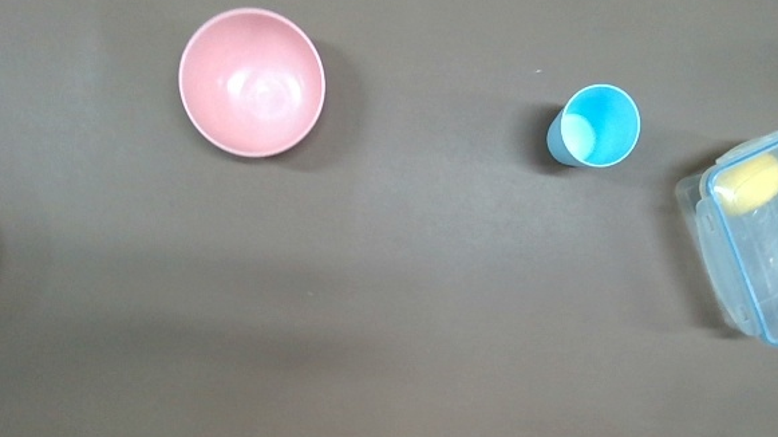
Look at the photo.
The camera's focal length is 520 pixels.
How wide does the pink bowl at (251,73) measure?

137 mm

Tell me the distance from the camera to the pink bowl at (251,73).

527 mm

